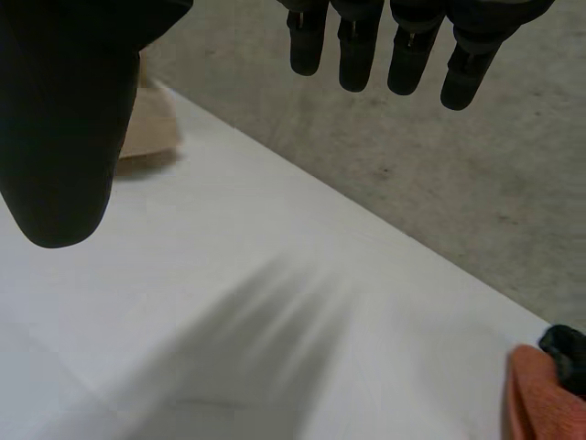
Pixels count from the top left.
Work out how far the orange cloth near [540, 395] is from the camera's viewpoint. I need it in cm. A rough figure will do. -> about 28cm
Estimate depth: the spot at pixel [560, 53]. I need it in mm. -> about 463mm
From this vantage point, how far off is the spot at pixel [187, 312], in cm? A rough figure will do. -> about 26cm
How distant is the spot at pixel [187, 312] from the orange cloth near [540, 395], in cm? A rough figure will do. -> about 28cm
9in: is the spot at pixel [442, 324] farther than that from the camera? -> yes
